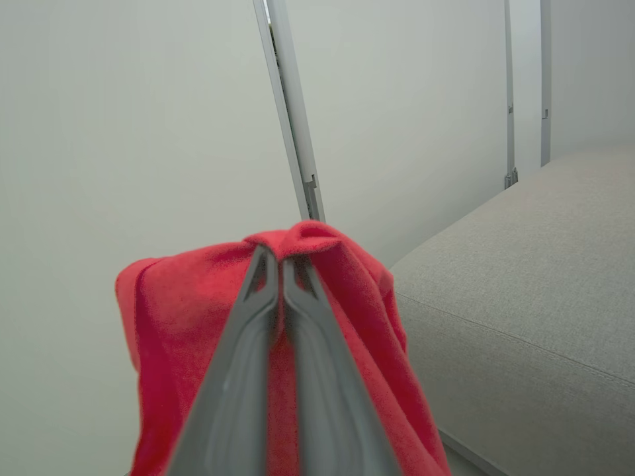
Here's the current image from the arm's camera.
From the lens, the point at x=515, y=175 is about 58 in away.
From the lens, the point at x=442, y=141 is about 44 in away.
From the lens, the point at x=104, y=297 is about 21 in away.
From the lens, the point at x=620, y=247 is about 20 in away.
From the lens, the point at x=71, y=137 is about 19 in away.
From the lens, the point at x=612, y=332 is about 15 in away.
